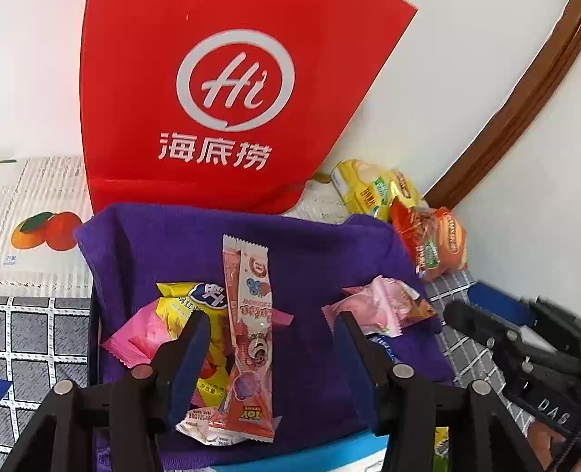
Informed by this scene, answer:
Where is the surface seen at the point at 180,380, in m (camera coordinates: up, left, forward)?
(-0.045, 0.033, 0.074)

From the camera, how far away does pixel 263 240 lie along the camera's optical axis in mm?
278

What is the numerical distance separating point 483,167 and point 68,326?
2.524 ft

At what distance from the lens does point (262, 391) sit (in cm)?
14.1

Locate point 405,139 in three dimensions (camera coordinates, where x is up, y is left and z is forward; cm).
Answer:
(17.7, -21.2, 46.2)

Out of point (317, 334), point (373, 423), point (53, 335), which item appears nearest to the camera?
point (373, 423)

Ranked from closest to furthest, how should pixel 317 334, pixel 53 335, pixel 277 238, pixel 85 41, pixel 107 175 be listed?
pixel 85 41, pixel 53 335, pixel 107 175, pixel 317 334, pixel 277 238

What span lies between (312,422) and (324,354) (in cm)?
6.7

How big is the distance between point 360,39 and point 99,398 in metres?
0.249

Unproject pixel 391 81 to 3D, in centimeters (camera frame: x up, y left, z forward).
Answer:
(22.3, -14.9, 34.3)

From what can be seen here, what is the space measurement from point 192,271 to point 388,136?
38.7 cm

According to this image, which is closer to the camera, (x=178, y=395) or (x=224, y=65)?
(x=178, y=395)

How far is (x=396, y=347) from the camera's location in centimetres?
27.2

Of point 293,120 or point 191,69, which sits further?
point 293,120

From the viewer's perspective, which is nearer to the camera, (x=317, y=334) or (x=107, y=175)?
(x=107, y=175)

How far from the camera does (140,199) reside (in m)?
0.233

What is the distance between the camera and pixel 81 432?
0.150 feet

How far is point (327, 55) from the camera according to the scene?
17.5 centimetres

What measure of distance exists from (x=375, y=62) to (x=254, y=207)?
18.8 cm

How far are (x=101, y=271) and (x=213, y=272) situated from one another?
0.334ft

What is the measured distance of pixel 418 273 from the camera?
34.3cm

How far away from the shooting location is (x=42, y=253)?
18.2 cm

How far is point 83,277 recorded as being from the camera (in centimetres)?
19.2
